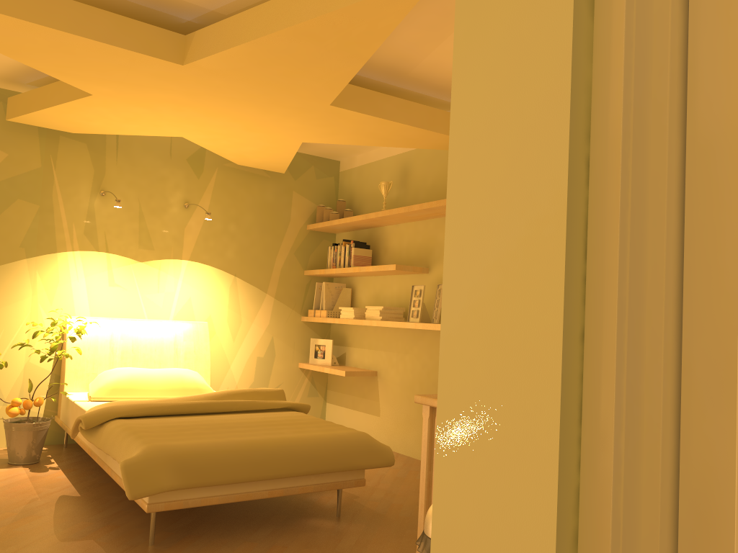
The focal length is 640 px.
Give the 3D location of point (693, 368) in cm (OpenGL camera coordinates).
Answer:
(59, -17, -116)

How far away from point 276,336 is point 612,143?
175 inches

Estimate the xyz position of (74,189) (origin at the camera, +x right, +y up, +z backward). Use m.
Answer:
(-2.09, 0.62, -4.54)

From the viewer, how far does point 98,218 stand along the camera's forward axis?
4.62 m

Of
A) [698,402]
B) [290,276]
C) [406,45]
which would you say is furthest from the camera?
[290,276]

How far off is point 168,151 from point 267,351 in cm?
179

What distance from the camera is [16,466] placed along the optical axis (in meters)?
3.78

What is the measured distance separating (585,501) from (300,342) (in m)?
4.47

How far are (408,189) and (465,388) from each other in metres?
3.67

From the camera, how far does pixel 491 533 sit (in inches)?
50.2

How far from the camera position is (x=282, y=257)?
17.9 feet

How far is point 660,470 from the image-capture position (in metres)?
1.15

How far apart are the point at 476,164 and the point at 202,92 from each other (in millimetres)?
2453

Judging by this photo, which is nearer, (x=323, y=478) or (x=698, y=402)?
(x=698, y=402)

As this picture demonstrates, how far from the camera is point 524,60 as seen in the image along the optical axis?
131 cm

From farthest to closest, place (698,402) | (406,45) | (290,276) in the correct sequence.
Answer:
(290,276) > (406,45) > (698,402)

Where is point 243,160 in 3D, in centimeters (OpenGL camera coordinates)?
(-97, 90, -493)

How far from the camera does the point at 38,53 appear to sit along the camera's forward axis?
3027mm

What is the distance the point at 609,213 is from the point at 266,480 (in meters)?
2.12

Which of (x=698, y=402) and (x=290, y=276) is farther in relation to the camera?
(x=290, y=276)

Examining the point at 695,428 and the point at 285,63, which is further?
the point at 285,63

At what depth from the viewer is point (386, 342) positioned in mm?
4995

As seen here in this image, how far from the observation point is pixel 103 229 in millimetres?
4642
